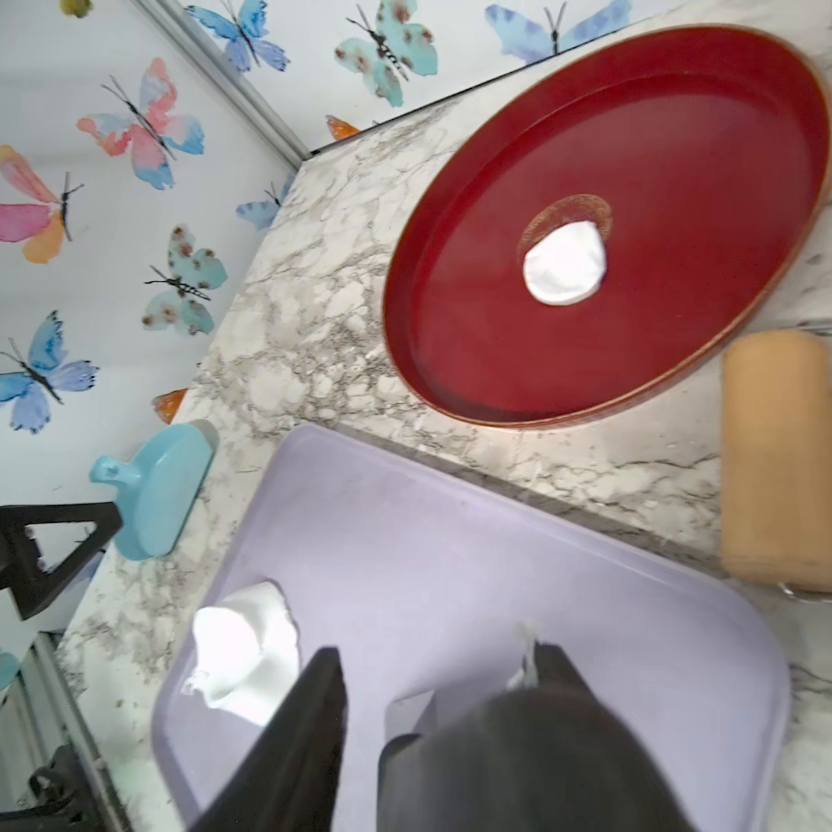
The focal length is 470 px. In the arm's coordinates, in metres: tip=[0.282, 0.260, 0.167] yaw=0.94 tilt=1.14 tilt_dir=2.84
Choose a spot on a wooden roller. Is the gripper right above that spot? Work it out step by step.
Wooden roller: pixel (783, 462)
Spot straight below the gripper: (630, 710)
Gap right in the picture ≈ 0.082 m
Gap up in the picture ≈ 0.074 m
Picture right, in the arm's axes = (cos(yaw), sin(yaw)) = (cos(0.94), sin(0.94)) = (0.590, 0.808)
Picture up, in the arm's axes = (-sin(yaw), cos(yaw)) = (-0.808, 0.590)
Move = gap right × picture right + gap up × picture up = 0.082 × (0.590, 0.808) + 0.074 × (-0.808, 0.590) = (-0.011, 0.110) m
New position = tip + move = (0.282, 0.260) + (-0.011, 0.110) = (0.271, 0.370) m
Distance to move = √((-0.011)² + 0.110²) = 0.111 m
Lined up (within 0.02 m)? 0.111 ≥ 0.02, so no
